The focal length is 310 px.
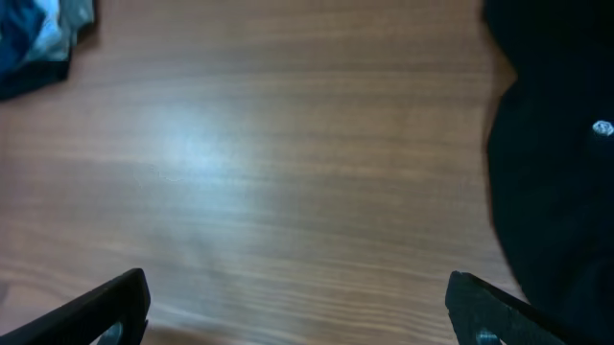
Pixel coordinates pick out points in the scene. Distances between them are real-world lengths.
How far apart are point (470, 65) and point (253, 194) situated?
1.140 feet

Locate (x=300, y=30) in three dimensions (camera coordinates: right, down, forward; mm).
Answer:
(-5, -218, 477)

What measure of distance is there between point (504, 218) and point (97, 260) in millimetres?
611

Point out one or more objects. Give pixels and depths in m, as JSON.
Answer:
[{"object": "small white logo", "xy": [602, 128], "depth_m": 0.358}]

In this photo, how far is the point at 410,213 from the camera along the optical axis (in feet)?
1.332

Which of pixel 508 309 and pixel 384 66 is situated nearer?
pixel 508 309

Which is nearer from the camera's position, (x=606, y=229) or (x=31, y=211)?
(x=606, y=229)

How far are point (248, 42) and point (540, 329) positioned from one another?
515 mm

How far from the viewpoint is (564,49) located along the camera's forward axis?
0.373 m

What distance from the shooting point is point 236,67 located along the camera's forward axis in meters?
0.497

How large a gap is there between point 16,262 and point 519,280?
0.795 m

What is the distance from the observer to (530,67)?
0.379 meters

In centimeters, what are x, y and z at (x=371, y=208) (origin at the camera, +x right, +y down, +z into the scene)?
(9.1, 4.9, 41.9)

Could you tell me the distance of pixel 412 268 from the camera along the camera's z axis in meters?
0.397

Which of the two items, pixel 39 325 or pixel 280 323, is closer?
pixel 39 325

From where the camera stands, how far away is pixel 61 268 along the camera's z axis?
1.735 feet

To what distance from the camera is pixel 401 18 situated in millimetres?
442

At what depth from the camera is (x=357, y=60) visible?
0.450 m
